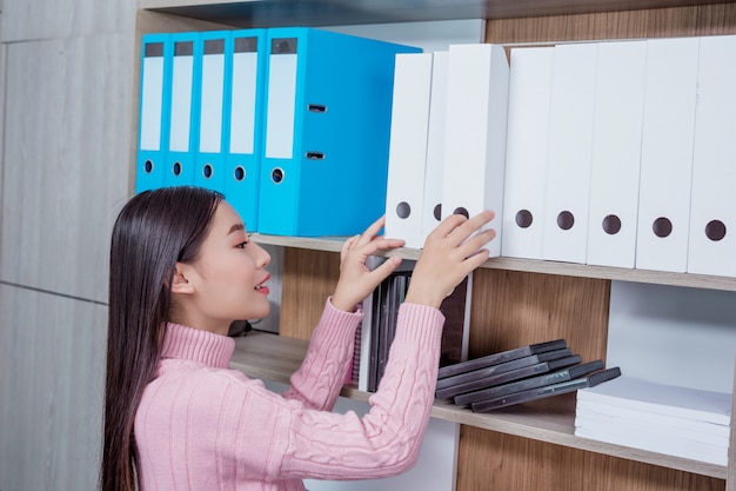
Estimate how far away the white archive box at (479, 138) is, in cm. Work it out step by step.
Endpoints: (499, 45), (490, 256)
True span ≈ 32.5 cm
Apparent span = √((499 - 490)² + (256 - 45)²) = 211 px
Focal length ≈ 900 px
Distance from the camera = focal length · true span / apparent span = 900 · 32.5 / 211 = 138.6 cm
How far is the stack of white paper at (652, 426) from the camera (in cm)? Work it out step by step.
Endpoints: (576, 404), (730, 430)
True span ≈ 23.2 cm
Apparent span = √((730 - 576)² + (430 - 404)²) = 156 px
Distance from the camera = focal length · true span / apparent span = 900 · 23.2 / 156 = 133.8 cm
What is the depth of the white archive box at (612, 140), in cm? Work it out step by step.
Endpoints: (622, 42), (611, 265)
True span ≈ 32.7 cm
Apparent span = √((622 - 611)² + (265 - 42)²) = 223 px
Distance from the camera = focal length · true span / apparent span = 900 · 32.7 / 223 = 132.0 cm
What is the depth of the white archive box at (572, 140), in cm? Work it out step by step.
Endpoints: (575, 44), (564, 262)
True span ≈ 32.9 cm
Apparent span = √((575 - 564)² + (262 - 44)²) = 218 px
Distance from the camera = focal length · true span / apparent span = 900 · 32.9 / 218 = 135.8 cm
